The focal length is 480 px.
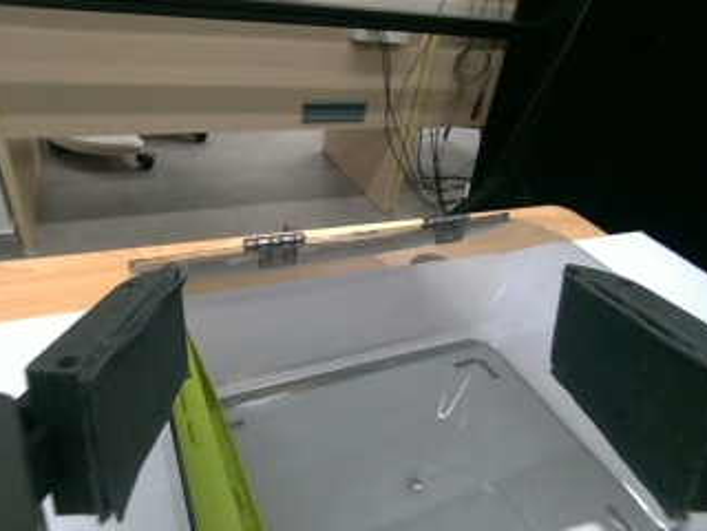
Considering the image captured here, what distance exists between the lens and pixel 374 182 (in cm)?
182.8

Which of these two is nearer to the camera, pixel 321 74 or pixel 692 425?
pixel 692 425

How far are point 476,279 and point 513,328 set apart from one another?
0.166 feet

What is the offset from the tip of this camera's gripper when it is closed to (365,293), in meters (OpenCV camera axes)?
(0.004, 0.008, 0.162)

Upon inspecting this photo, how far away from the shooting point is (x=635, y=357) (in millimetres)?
81

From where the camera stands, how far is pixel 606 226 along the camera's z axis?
1451 millimetres

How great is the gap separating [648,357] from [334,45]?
4.578ft

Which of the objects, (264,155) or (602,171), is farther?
(264,155)

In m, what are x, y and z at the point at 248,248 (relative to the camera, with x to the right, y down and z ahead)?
(-0.050, -0.008, 0.224)

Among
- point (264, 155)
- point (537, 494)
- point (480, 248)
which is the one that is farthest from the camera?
point (264, 155)

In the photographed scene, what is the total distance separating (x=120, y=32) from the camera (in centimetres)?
109.7

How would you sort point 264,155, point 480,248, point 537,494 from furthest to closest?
point 264,155 → point 480,248 → point 537,494

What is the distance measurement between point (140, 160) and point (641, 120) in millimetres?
1629

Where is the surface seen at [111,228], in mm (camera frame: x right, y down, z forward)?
(-757, -114, 1445)

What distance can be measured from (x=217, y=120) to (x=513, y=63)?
0.828 meters

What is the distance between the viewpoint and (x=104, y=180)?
1673 millimetres

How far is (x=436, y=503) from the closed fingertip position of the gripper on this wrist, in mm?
173

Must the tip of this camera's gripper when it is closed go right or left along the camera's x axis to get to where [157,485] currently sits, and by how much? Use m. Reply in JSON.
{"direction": "left", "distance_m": 0.095}

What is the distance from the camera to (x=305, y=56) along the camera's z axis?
131.5 centimetres

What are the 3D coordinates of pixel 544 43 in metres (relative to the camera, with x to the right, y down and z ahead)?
(0.479, -0.561, 1.237)

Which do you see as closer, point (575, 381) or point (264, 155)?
point (575, 381)

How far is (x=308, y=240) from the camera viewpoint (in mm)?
237

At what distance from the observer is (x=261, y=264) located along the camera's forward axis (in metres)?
0.227

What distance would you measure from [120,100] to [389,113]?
0.795 m

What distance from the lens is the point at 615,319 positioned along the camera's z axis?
85 mm

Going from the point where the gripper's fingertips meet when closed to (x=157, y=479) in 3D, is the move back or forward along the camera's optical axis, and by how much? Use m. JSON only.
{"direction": "forward", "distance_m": 0.110}

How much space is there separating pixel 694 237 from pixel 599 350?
1401 mm
